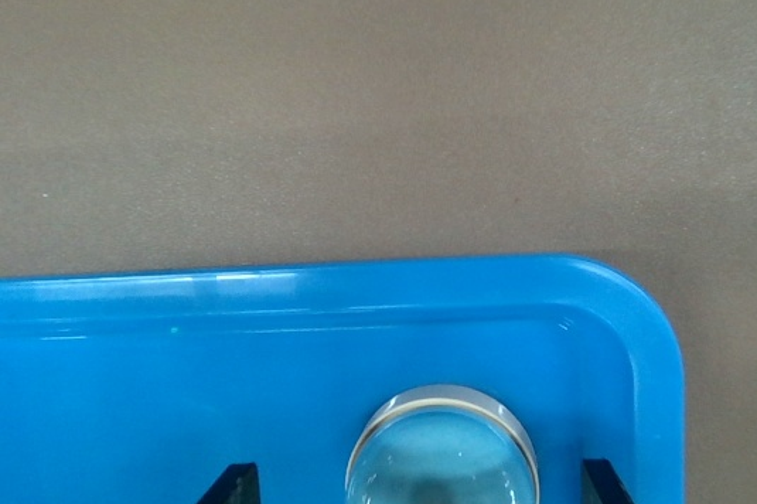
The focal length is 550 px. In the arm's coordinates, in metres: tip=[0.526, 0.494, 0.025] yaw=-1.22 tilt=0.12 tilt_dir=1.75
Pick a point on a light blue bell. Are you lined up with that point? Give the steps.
Light blue bell: pixel (443, 491)
Going straight down, the gripper lands at: (420, 470)
Offset right in the picture ~ 0.008 m
Offset up in the picture ~ -0.001 m
Picture right, in the arm's axes = (cos(yaw), sin(yaw)) = (cos(-1.22), sin(-1.22)) = (0.344, -0.939)
Picture up, in the arm's axes = (-sin(yaw), cos(yaw)) = (0.939, 0.344)
Move = offset right * picture right + offset up * picture up = 0.008 * (0.344, -0.939) + (-0.001) * (0.939, 0.344) = (0.002, -0.008) m
Target = tip + move = (0.526, 0.494) + (0.002, -0.008) = (0.528, 0.486) m
Distance to move = sqrt(0.002**2 + (-0.008)**2) = 0.008 m
Lined up (within 0.02 m)? 0.008 < 0.02, so yes
